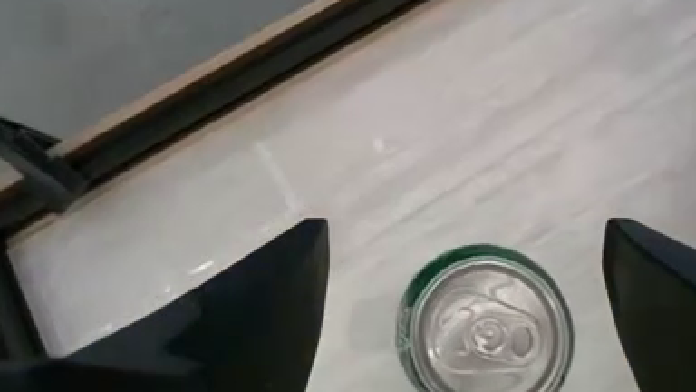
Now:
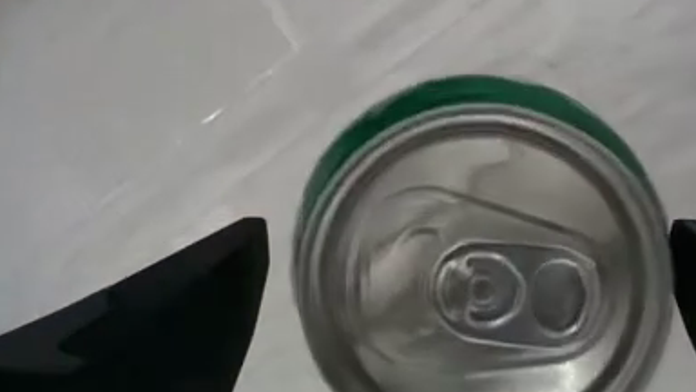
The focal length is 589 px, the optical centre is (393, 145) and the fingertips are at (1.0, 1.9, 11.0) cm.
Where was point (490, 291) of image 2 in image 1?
[493, 336]
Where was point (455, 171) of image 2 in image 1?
[481, 285]
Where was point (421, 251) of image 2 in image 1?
[463, 318]
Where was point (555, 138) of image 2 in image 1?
[521, 273]
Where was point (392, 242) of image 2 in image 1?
[451, 315]
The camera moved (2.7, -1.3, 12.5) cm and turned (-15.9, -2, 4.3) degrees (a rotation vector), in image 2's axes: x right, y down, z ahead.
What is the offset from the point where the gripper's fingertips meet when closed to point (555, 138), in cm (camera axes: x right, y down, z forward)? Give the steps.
Same point in image 1: (521, 273)
Lens distortion: too large to triangulate
Depth by eye ≈ 9.1 cm
Right of the camera = (x − centre x) × depth / focal length = (555 − 393) × 9.1 / 589 = 2.5 cm
Down from the camera = (y − centre y) × depth / focal length = (138 − 145) × 9.1 / 589 = -0.1 cm
Offset = (right, down, depth) − fingertips = (2.5, -0.1, 9.1) − (1.0, 1.9, 11.0) = (1.5, -2.0, -1.9) cm
Would closing now pinch that exact spot? no
